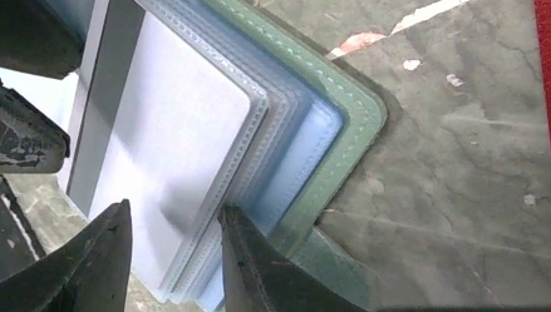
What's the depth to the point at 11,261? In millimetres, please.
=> Looks like 268 mm.
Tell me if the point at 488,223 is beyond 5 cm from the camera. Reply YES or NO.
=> YES
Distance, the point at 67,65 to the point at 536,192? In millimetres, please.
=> Around 130 mm, point to point.
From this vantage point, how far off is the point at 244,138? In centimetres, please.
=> Depth: 13.0 cm.
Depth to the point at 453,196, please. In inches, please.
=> 5.0 in, roughly.
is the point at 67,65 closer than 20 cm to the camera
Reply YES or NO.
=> YES
